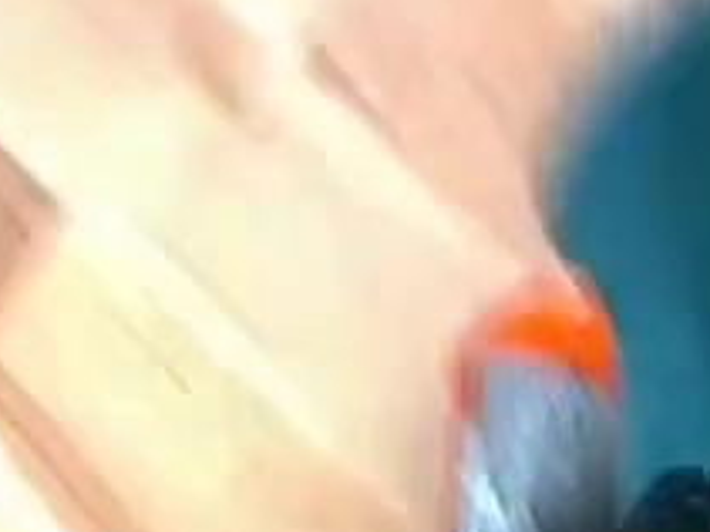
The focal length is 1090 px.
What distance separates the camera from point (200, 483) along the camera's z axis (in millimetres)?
187

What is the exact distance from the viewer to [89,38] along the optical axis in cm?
19.8

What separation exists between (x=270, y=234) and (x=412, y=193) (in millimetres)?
25

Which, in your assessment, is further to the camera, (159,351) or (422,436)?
(159,351)

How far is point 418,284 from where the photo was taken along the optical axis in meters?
0.17

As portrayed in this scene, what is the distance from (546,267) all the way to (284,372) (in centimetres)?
4.7

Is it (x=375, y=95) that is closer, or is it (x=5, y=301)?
(x=375, y=95)

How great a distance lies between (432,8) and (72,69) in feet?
0.22

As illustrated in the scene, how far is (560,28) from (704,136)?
2.7 cm

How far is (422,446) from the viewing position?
0.17 m

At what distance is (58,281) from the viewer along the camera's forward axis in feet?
0.66

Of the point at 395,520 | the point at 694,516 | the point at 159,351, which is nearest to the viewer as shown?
the point at 694,516

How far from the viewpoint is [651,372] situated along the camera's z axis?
140mm

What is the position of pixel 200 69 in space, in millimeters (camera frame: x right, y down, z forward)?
(-23, -31, 187)

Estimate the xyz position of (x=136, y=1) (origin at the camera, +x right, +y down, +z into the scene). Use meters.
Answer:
(-0.033, -0.042, 0.193)

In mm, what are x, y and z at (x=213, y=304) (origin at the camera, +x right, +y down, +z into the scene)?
(-21, 6, 186)

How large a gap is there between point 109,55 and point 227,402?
0.06m

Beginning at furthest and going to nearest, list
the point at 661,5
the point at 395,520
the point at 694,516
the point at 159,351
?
the point at 159,351, the point at 395,520, the point at 661,5, the point at 694,516

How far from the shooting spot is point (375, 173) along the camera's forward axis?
17.1cm

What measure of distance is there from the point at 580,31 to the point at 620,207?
2.6 cm

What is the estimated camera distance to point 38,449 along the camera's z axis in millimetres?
203

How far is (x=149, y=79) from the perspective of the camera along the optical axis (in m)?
0.19
